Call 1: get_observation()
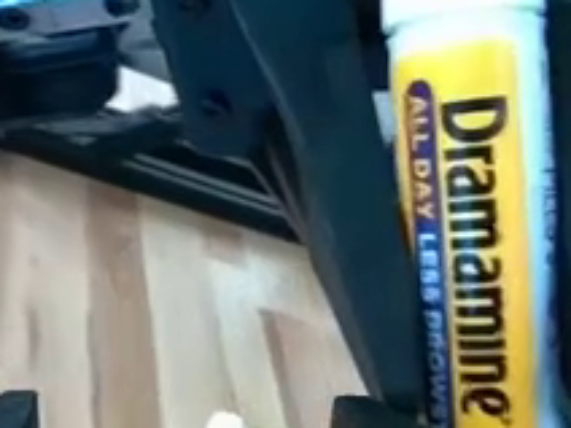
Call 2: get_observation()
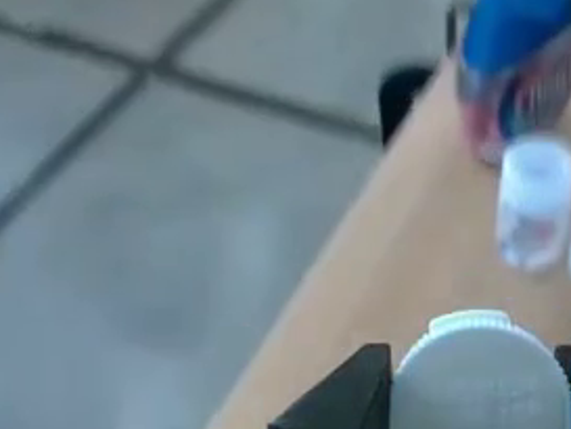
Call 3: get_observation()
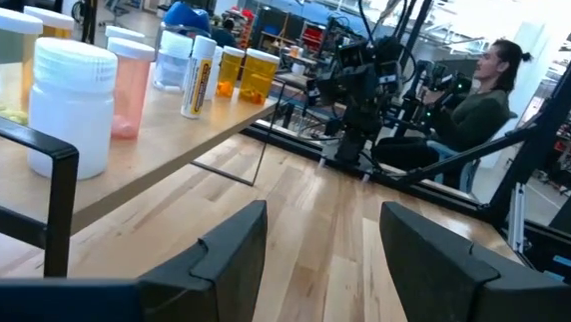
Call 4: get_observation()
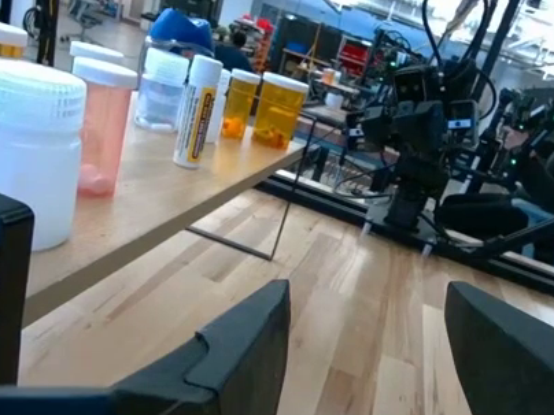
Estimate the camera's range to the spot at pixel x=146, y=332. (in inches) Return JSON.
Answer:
{"result_in": 14.5}
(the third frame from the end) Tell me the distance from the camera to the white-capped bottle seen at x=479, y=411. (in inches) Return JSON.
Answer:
{"result_in": 3.5}
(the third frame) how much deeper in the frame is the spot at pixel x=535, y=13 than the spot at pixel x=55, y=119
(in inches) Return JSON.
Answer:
{"result_in": 113.8}
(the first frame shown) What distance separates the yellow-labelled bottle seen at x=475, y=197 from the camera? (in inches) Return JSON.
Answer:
{"result_in": 4.3}
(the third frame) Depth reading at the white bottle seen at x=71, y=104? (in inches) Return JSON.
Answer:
{"result_in": 5.6}
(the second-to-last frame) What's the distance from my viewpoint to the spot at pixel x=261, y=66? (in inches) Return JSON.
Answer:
{"result_in": 16.6}
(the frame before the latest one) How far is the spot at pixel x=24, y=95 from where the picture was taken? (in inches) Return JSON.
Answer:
{"result_in": 7.6}
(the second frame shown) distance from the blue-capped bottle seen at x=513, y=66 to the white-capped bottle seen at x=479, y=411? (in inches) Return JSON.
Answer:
{"result_in": 10.3}
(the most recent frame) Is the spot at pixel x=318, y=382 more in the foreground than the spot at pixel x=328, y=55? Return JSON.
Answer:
{"result": true}
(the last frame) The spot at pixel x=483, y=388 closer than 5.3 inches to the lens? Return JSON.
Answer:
{"result": true}
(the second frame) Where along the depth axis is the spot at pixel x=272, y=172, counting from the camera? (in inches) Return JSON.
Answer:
{"result_in": 72.2}
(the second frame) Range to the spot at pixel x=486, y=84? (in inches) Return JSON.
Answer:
{"result_in": 12.8}
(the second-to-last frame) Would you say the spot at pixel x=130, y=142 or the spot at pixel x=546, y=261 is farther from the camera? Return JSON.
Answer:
{"result": "spot at pixel x=546, y=261"}
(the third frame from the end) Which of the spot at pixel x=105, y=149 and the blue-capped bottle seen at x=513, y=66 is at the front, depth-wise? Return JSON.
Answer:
{"result": "blue-capped bottle seen at x=513, y=66"}
